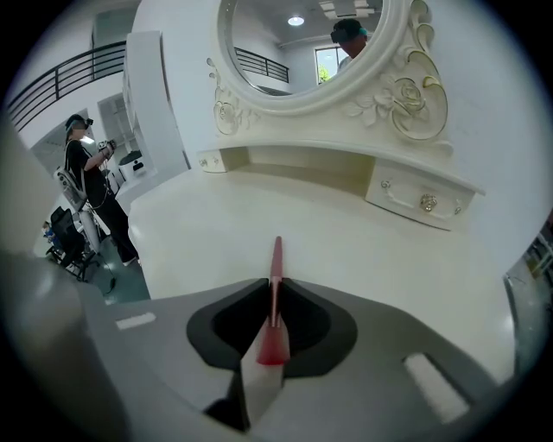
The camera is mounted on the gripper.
The Euclidean distance from the surface at [169, 257] to the surface at [394, 205] measures 34.7cm.
By my estimate, the surface at [303, 168] is 34.0cm from the camera.
The z-distance from the camera to the surface at [341, 116] is 21.5cm.
